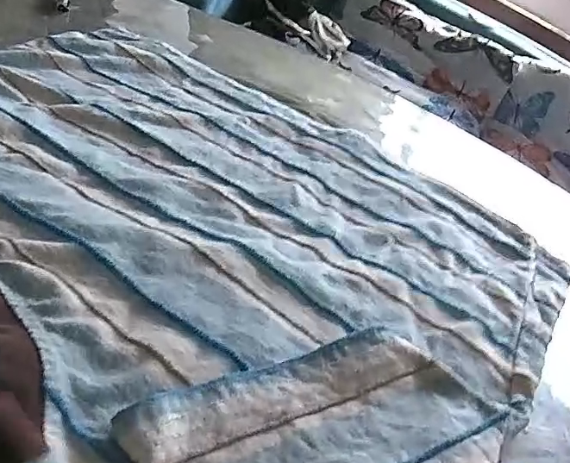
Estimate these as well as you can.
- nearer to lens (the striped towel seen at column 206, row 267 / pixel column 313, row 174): striped towel seen at column 206, row 267
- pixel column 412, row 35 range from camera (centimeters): 204
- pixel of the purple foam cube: not in the image
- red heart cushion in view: no
